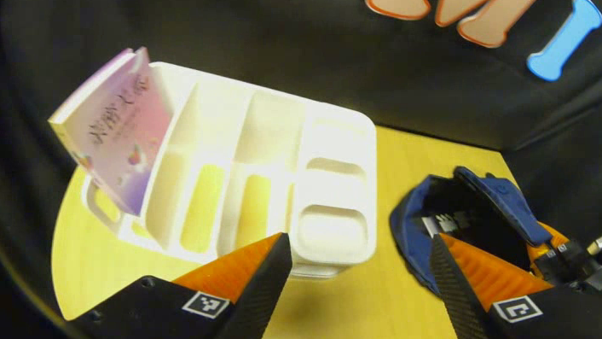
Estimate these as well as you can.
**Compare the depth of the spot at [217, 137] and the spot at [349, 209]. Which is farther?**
the spot at [217, 137]

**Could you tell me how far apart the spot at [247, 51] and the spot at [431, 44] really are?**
344 mm

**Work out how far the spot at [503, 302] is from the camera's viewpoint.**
62 mm

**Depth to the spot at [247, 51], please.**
455 mm

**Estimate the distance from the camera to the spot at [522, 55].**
392 mm

